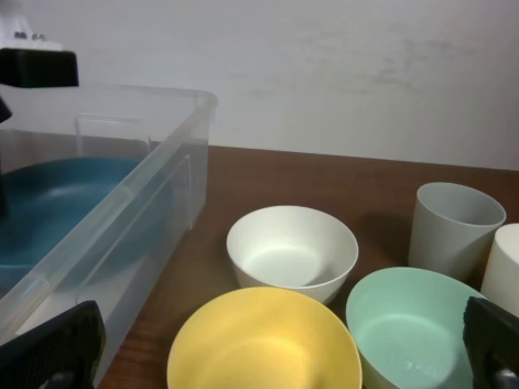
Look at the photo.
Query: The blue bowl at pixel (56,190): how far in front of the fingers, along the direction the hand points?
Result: ~315 millimeters
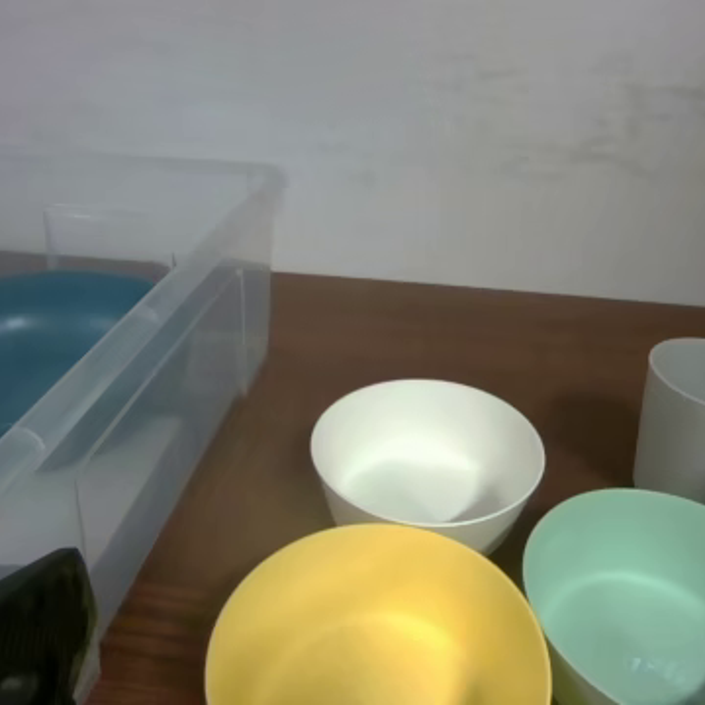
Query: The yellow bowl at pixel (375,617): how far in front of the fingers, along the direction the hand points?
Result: ~133 millimeters
